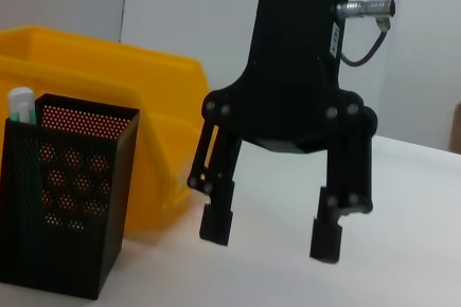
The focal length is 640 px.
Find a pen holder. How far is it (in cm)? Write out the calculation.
Pixel: (66, 203)
Edge pixels: (48, 291), (75, 98)
Size in the image = sqrt((75 - 48)**2 + (291 - 98)**2) = 195 px
Real size ~ 13.1 cm
Depth = focal length * real size / size in the image = 640 * 13.1 / 195 = 43.0 cm
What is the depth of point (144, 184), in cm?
48.8
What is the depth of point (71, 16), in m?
0.85
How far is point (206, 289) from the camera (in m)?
0.45
